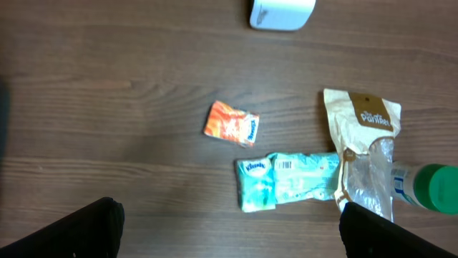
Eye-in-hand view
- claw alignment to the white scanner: right by 2.7 in; up by 2.9 in
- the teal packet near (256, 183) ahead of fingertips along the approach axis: 7.8 in
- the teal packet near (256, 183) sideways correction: right by 1.5 in
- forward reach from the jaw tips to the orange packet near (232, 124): 9.3 in
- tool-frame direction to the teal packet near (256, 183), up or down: down
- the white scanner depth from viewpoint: 13.5 in
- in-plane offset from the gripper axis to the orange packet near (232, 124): right by 0.2 in; down by 2.7 in
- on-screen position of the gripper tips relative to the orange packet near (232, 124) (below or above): below
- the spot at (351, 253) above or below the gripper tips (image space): below
